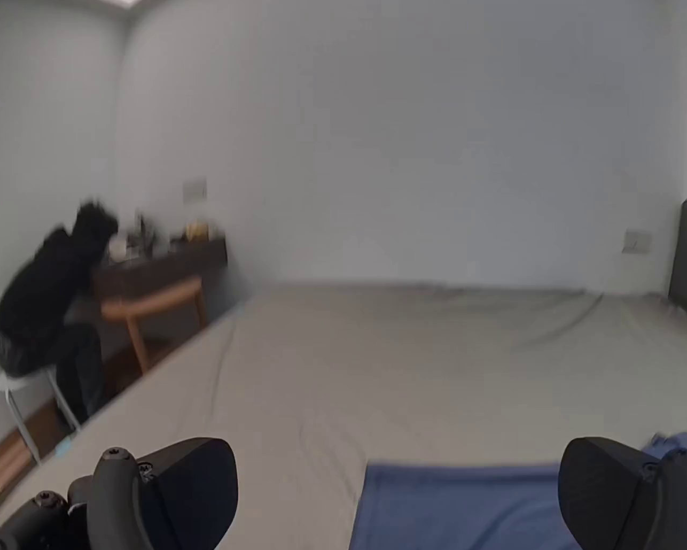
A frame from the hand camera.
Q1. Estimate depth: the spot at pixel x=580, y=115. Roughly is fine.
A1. Approximately 0.90m

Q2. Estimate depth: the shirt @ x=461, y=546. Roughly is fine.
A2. Approximately 0.27m

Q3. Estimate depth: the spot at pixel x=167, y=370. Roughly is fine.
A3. Approximately 0.77m

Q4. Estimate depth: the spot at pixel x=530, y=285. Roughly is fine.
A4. Approximately 1.16m

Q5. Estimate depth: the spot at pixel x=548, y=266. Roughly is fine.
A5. Approximately 1.12m

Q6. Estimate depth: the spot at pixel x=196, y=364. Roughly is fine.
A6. Approximately 0.79m

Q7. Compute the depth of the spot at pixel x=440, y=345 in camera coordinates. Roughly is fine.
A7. Approximately 0.81m

